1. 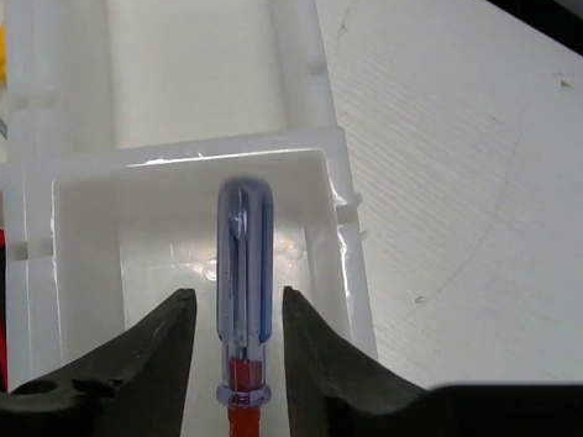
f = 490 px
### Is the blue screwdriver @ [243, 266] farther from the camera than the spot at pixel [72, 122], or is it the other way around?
The spot at pixel [72, 122].

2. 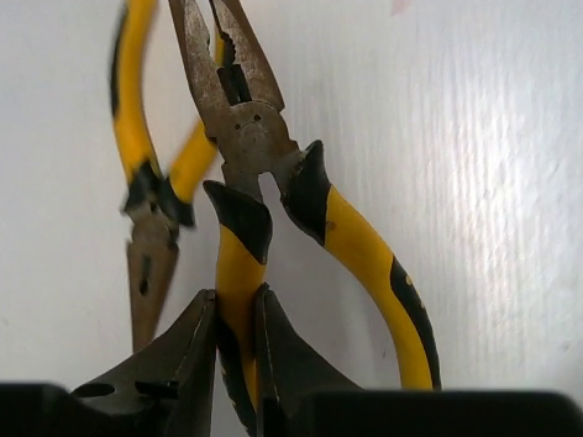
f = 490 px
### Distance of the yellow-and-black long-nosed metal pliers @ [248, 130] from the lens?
Roughly 0.127 meters.

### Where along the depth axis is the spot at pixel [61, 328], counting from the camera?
Roughly 0.231 meters.

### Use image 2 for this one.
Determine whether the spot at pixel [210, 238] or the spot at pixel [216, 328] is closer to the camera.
The spot at pixel [216, 328].

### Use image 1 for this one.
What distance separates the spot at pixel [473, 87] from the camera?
Roughly 0.295 meters.

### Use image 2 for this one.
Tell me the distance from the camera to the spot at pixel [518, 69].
Roughly 0.188 meters.

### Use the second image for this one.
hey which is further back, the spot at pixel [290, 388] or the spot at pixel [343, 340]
The spot at pixel [343, 340].

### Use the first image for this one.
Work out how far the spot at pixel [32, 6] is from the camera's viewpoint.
Roughly 0.201 meters.

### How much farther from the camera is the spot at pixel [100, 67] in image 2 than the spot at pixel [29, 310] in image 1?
0.057 meters.

